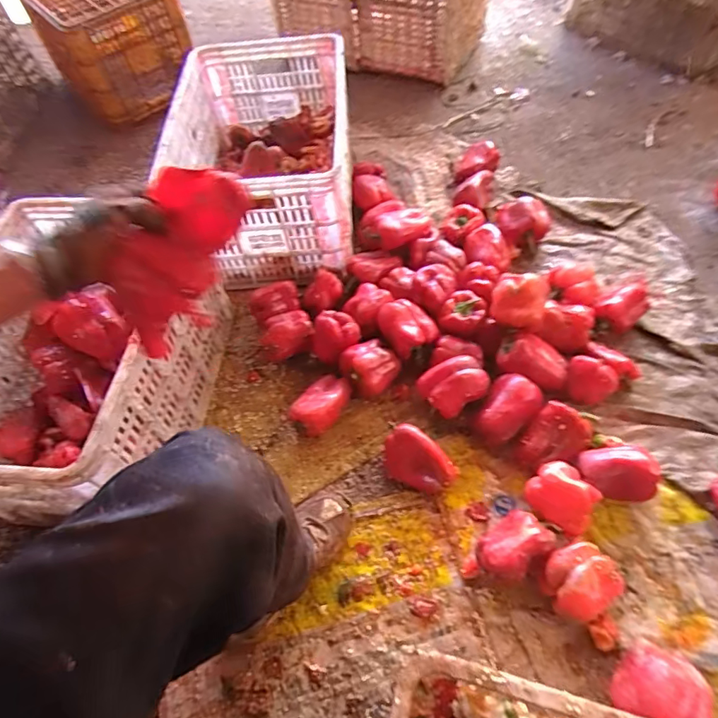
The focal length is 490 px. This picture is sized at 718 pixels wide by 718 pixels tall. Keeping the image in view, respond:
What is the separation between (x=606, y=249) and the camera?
1.104 metres

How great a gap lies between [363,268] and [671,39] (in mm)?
1246

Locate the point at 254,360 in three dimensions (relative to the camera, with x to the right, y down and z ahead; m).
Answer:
(-0.216, 0.004, 1.019)

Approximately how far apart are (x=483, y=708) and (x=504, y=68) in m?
1.677

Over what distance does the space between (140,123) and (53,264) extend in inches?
52.92

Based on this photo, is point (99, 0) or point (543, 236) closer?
point (543, 236)

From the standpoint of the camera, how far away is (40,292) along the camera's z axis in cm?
44.5

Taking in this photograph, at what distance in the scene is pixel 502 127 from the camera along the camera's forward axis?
1.360 m

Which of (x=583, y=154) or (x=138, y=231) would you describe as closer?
(x=138, y=231)

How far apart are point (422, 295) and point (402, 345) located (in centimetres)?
11.1

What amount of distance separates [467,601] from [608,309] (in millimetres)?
594

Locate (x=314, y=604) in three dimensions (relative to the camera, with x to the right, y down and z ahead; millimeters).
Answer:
(-68, 380, 761)

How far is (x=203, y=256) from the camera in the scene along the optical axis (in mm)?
489

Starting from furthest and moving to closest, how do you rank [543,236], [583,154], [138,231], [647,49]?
[647,49] → [583,154] → [543,236] → [138,231]

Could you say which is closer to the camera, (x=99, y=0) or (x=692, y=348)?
(x=692, y=348)

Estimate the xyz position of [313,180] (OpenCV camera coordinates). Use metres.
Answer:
(-0.082, -0.320, 0.881)

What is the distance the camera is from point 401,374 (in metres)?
0.965

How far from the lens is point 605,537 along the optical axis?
778 mm

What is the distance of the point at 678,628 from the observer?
0.708 m

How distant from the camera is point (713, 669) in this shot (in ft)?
2.233

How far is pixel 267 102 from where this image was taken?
4.159ft

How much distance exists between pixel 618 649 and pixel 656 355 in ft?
1.748

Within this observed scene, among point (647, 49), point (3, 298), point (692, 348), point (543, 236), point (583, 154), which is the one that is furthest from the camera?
point (647, 49)
